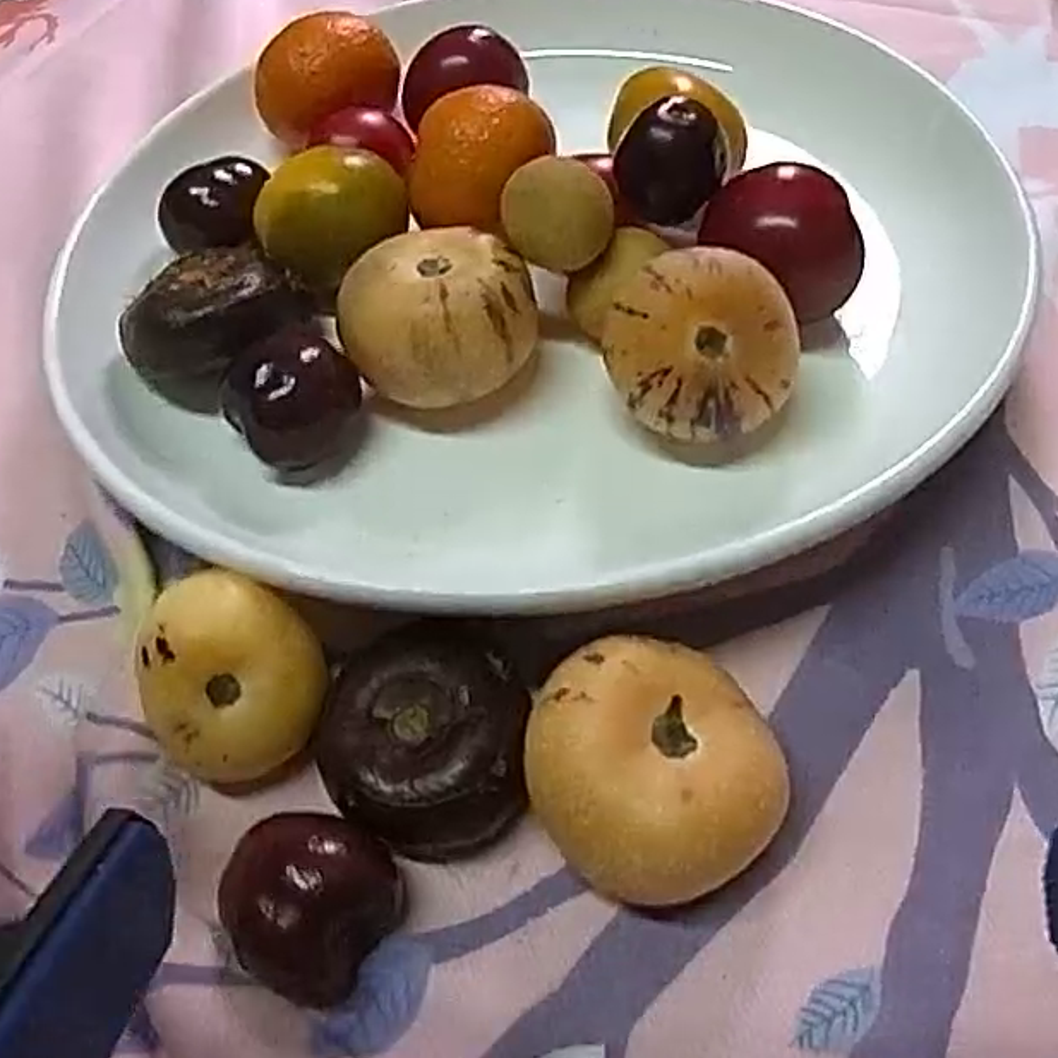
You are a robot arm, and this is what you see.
Question: If the image were spun a whole turn in its own plane, would the larger yellow fruit seen at 657,772 lie to the left or right of the dark brown fruit seen at 426,741?
Answer: right

Question: Stretching a string straight from the camera to each, which of the orange seen at 326,72 or the dark red plum needs more string?
Answer: the orange

Question: If this photo were converted to a disparity image with closer points shown lighter, which would be darker, the larger yellow fruit seen at 657,772 or the orange seen at 326,72?
Answer: the orange

Question: If the dark red plum were shoved to the left across the picture, would it head toward the middle or the edge?
Answer: the edge

Question: If the orange seen at 326,72 is dragged toward the larger yellow fruit seen at 657,772, which side of the orange seen at 326,72 leads, left or right?
Answer: right

Question: Cropping slivers off the image's lower edge, which object is lost sooner, the orange seen at 326,72 or the dark red plum?
Answer: the dark red plum

